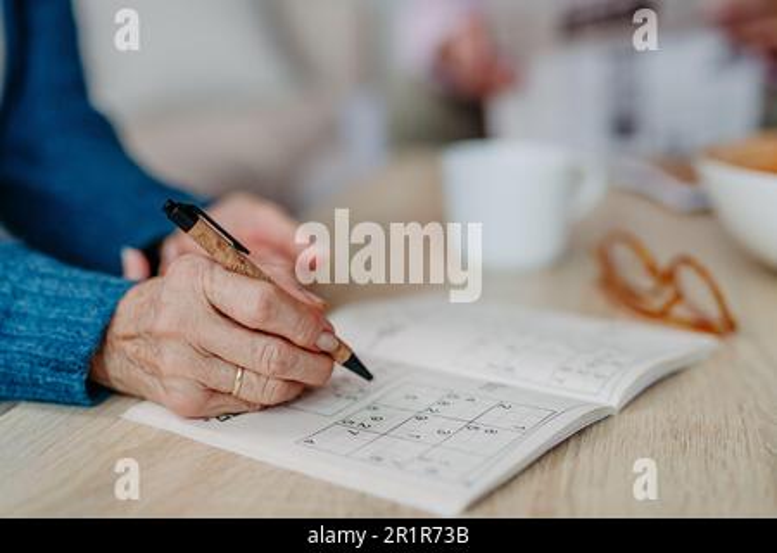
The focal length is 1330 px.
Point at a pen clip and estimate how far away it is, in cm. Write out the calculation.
Pixel: (220, 230)
Opposite edges: (190, 206), (247, 254)
Apparent size = sqrt((247 - 190)**2 + (254 - 206)**2) = 75 px
Physical size ~ 3.5 cm
Distance from the camera = focal length * physical size / apparent size = 1330 * 3.5 / 75 = 62.1 cm
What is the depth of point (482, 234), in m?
0.898
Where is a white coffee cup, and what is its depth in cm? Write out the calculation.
Pixel: (520, 197)
Opposite edges: (444, 185), (593, 208)
Apparent size = sqrt((593 - 444)**2 + (208 - 185)**2) = 151 px
Physical size ~ 10.1 cm
Distance from the camera = focal length * physical size / apparent size = 1330 * 10.1 / 151 = 89.0 cm
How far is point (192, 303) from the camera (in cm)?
63.4
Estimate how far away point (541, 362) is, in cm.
69.1
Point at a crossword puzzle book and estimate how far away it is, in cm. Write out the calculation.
Pixel: (451, 396)
Opposite edges: (130, 417), (715, 344)
Apparent size = sqrt((715 - 130)**2 + (417 - 344)**2) = 590 px
Physical size ~ 29.0 cm
Distance from the camera = focal length * physical size / apparent size = 1330 * 29.0 / 590 = 65.4 cm
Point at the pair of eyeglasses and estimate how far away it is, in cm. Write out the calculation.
Pixel: (663, 286)
Opposite edges: (596, 251), (736, 325)
Apparent size = sqrt((736 - 596)**2 + (325 - 251)**2) = 158 px
Physical size ~ 9.9 cm
Distance from the camera = focal length * physical size / apparent size = 1330 * 9.9 / 158 = 83.3 cm
